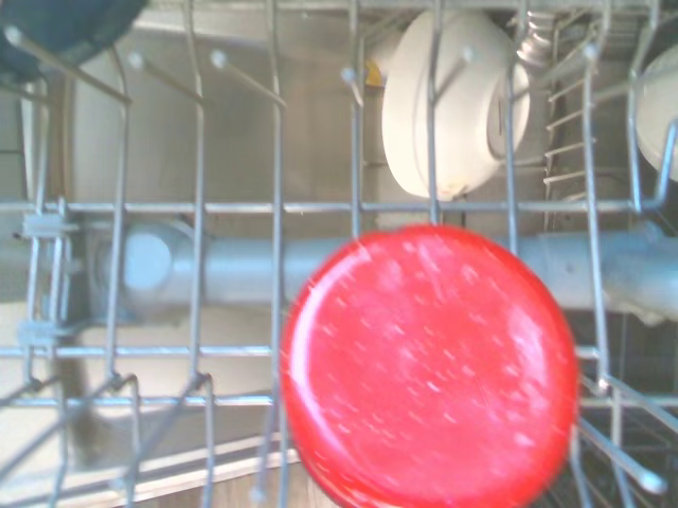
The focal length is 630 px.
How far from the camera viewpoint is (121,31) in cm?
23.5

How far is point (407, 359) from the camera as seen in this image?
164mm

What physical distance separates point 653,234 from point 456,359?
14.8cm

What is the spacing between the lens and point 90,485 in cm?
47.4

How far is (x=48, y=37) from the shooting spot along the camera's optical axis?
0.22m

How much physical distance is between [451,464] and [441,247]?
5.6cm

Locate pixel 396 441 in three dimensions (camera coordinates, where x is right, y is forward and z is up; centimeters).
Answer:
(1.2, 15.7, -4.6)

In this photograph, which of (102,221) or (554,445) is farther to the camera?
(102,221)

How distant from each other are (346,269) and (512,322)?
0.149ft

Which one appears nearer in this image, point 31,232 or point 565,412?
point 565,412

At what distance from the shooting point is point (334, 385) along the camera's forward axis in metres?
0.16

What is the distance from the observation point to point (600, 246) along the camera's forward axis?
262mm

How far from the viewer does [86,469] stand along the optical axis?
0.48 m

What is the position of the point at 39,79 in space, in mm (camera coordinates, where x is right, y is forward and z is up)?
(-122, 254, 70)

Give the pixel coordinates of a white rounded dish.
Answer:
(450, 101)

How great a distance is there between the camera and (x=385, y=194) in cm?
56.3

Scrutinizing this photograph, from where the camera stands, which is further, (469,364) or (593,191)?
(593,191)

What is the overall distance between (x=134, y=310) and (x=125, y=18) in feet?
0.37
